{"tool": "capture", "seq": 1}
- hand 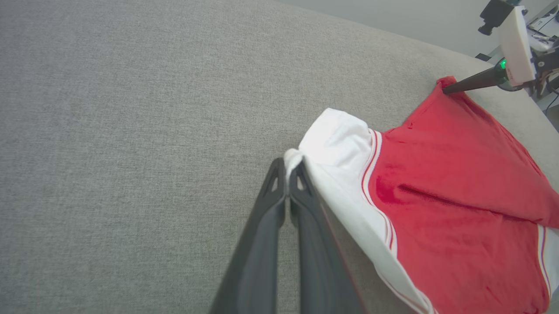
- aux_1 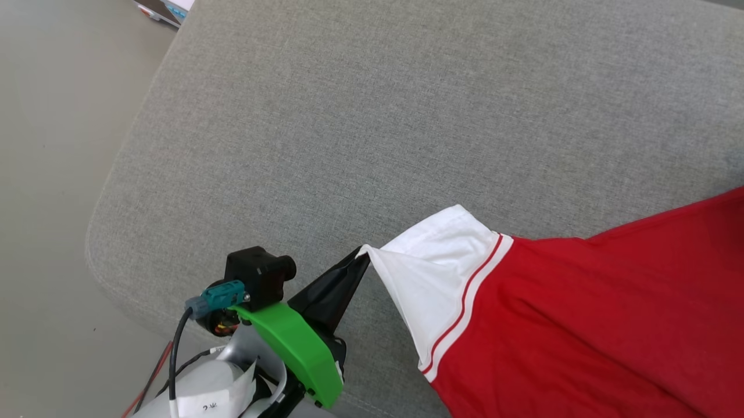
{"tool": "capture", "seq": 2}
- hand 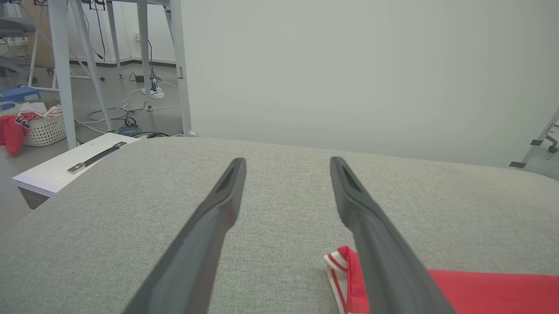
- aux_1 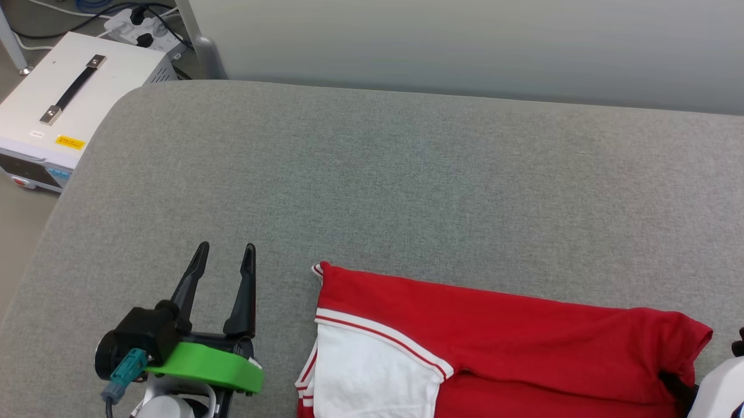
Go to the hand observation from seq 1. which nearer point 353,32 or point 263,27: point 263,27
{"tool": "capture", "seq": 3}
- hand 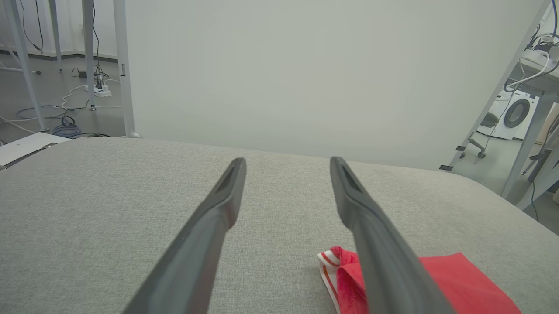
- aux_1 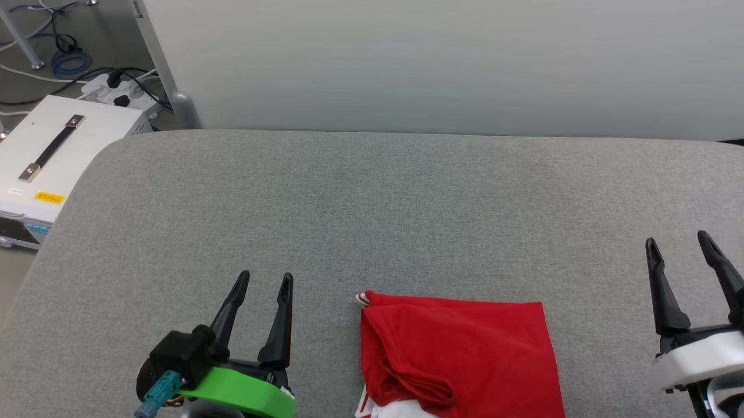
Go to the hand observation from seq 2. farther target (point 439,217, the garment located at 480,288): point 439,217
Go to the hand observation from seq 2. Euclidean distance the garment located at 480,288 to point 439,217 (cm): 11.1
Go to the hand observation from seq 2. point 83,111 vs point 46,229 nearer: point 46,229
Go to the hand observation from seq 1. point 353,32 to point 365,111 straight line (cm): 18.4
